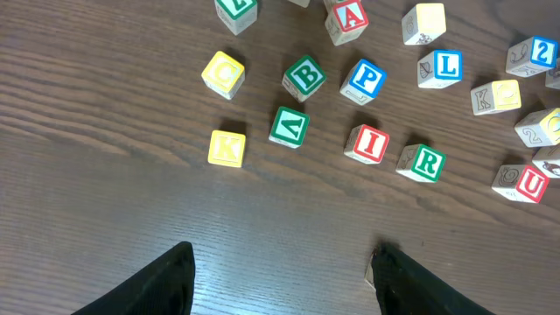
With only rightward moves allowed in the camera's view, which of the yellow cube @ (x=224, y=71) or the green-faced cube @ (x=421, y=161) should be moved to close the gap between them?
the yellow cube

Supposing the image were spun a quarter turn twice, would the yellow cube @ (x=224, y=71) lie to the left or right of the green-faced cube @ (x=421, y=161)?
right

If the gripper is at the image centre, which way, right or left, must it move in the image to reach the red-faced cube @ (x=368, y=140)?
right

